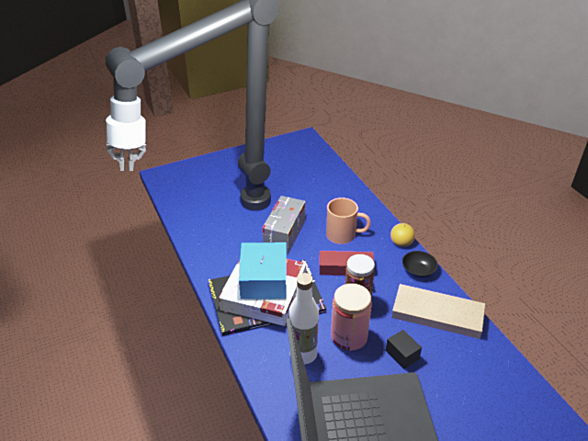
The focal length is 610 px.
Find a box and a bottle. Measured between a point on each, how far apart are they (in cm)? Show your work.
Box: pixel (265, 273), depth ≈ 134.9 cm
Bottle: pixel (305, 318), depth ≈ 121.9 cm
Difference across the image ≈ 11.6 cm
Depth difference = 134.9 − 121.9 = 13.0 cm
Total distance = √(difference across the image² + depth difference²) = √(11.6² + 13.0²) = 17.4 cm
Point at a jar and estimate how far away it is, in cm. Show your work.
Position in the image: (351, 317)
Opposite edges: (348, 349), (353, 284)
Size in the image = √((353 − 348)² + (349 − 284)²) = 65 px
Physical size ≈ 14.5 cm
Depth = focal length × physical size ÷ size in the image = 610 × 14.5 ÷ 65 = 136.1 cm
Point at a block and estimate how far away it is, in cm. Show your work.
Position in the image: (403, 348)
Opposite edges: (391, 336), (416, 361)
Size in the image = √((416 − 391)² + (361 − 336)²) = 35 px
Physical size ≈ 7.2 cm
Depth = focal length × physical size ÷ size in the image = 610 × 7.2 ÷ 35 = 125.5 cm
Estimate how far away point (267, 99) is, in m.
3.769
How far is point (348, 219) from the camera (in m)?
1.546
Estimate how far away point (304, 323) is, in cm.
122.6
